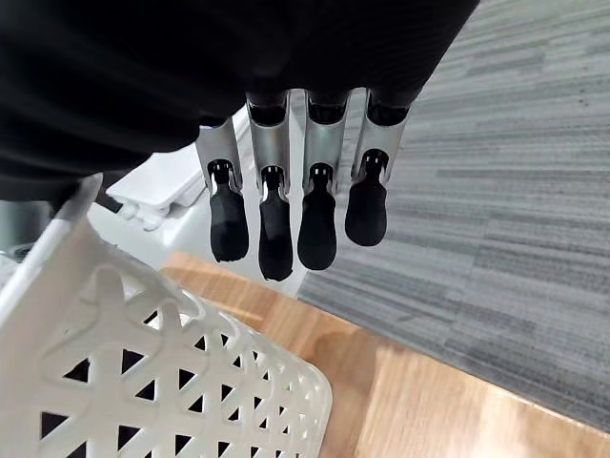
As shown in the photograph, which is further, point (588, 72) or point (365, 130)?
point (588, 72)

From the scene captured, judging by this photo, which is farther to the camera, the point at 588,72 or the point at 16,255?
the point at 588,72

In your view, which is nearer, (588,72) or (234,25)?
(234,25)

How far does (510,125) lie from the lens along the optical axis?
0.725 metres

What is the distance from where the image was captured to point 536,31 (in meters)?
0.828

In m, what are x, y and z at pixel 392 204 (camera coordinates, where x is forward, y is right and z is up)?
(0.791, 0.263, 0.096)

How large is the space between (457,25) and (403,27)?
26 mm

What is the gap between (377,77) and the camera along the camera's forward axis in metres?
0.061

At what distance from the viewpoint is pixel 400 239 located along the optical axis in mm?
727

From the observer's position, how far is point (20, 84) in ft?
0.123

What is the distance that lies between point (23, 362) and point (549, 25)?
4.177 ft

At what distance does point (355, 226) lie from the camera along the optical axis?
0.380 ft

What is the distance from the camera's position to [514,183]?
0.641 meters

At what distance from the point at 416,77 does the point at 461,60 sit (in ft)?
3.720

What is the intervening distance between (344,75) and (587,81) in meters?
0.989

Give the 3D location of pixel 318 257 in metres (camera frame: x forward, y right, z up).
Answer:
(0.123, 0.010, -0.008)

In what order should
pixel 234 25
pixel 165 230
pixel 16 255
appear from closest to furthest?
1. pixel 234 25
2. pixel 16 255
3. pixel 165 230

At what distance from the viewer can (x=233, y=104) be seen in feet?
0.183

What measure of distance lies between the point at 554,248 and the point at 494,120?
1.320ft

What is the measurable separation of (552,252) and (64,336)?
707mm

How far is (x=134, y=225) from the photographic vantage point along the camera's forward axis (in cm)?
49.4

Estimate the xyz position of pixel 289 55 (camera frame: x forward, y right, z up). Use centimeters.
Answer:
(5.0, -0.1, 3.2)

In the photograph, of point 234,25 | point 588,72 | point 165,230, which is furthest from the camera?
point 588,72
